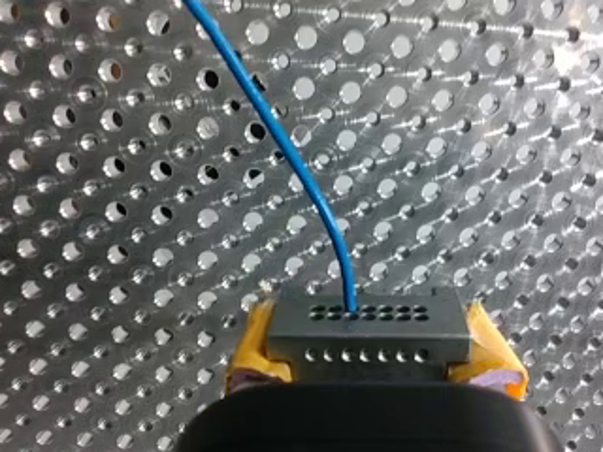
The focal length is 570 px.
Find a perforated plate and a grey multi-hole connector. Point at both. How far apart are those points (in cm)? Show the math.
Perforated plate: at (526, 132), depth: about 25.1 cm
Grey multi-hole connector: at (394, 341), depth: about 11.5 cm
Difference in the image plane: about 9.6 cm
Depth difference = 25.1 - 11.5 = 13.6 cm
Straight-line distance = sqrt(difference in the image plane^2 + depth difference^2) = sqrt(9.6^2 + 13.6^2) = 16.6 cm
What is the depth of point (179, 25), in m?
0.233
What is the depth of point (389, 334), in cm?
11.5
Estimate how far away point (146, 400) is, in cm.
28.3
